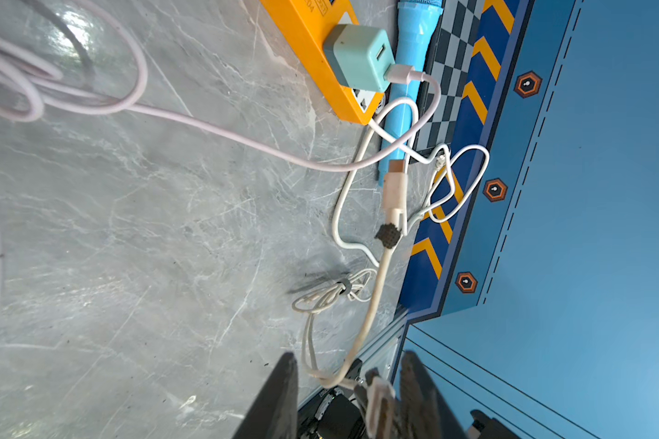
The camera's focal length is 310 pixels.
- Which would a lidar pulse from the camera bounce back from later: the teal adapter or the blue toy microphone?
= the blue toy microphone
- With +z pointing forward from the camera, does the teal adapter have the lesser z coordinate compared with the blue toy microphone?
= yes
